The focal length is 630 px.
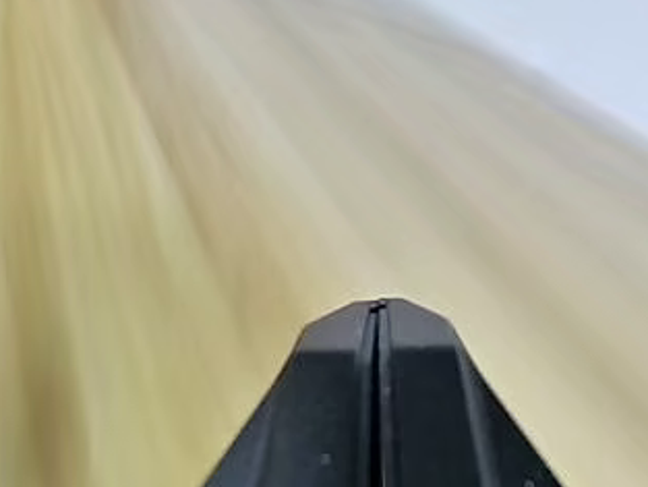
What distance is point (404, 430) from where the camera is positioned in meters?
0.066

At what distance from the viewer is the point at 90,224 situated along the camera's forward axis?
23.8 centimetres

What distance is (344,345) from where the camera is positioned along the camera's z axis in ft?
0.265

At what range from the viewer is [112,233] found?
23.7 centimetres

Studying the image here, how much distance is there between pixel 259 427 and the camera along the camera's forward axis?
69 millimetres
